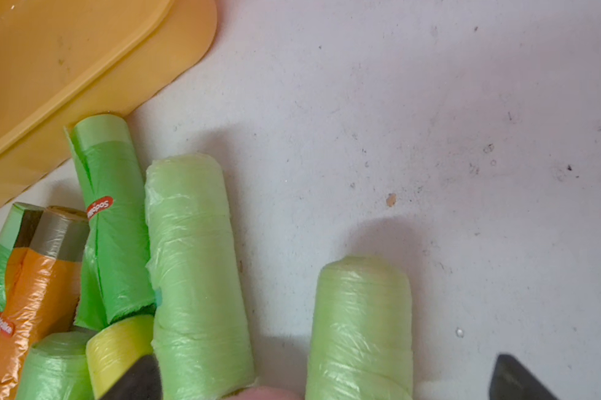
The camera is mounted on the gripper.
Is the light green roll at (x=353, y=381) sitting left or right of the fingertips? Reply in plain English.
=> Horizontally, the light green roll at (x=353, y=381) is offset from the gripper to the right.
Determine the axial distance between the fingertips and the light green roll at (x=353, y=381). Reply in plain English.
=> The approach-axis offset between the TCP and the light green roll at (x=353, y=381) is 0.067m.
